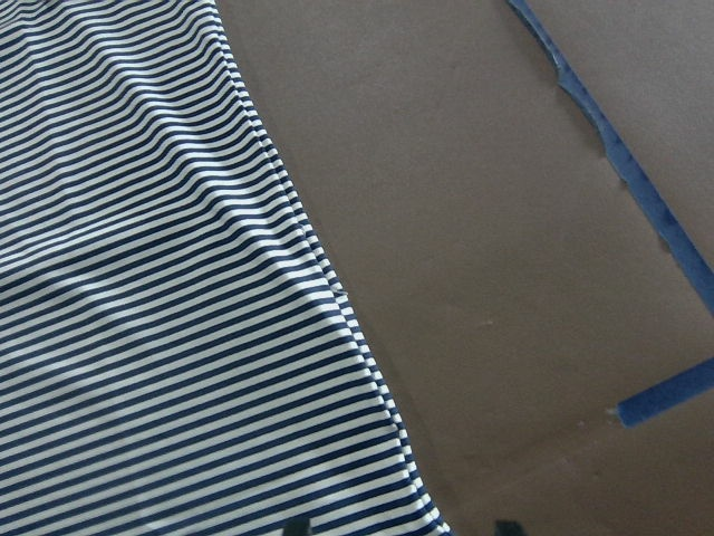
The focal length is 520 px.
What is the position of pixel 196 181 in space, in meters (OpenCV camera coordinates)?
(-0.079, -0.041, 0.251)

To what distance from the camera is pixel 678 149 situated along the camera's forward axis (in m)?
0.231

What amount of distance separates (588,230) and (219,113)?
0.620ft

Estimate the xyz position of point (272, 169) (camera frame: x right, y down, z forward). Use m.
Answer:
(-0.042, -0.047, 0.252)

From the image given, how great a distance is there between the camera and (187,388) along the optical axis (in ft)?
0.764

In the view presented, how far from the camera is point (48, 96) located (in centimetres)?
28.2

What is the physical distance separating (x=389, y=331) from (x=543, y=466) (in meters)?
0.082

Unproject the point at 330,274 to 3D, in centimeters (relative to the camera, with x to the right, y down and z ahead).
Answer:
(-1.3, 0.4, 23.7)

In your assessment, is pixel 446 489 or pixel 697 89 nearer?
pixel 446 489

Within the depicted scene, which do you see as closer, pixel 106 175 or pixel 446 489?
pixel 446 489

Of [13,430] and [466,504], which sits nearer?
[466,504]

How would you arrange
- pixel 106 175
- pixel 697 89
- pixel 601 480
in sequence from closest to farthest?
pixel 601 480, pixel 697 89, pixel 106 175

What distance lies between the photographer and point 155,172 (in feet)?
0.867

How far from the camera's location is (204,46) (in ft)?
0.903

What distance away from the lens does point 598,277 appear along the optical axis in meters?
0.222

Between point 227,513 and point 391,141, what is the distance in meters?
0.183

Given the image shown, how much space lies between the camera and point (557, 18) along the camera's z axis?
0.836 ft

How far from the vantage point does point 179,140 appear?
0.258m

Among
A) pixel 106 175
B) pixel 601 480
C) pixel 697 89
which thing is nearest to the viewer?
pixel 601 480

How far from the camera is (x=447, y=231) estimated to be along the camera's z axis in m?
0.236

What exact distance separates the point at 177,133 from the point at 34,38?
0.383 feet

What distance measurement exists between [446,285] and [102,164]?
18.7cm

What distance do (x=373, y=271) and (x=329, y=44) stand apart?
12.5cm
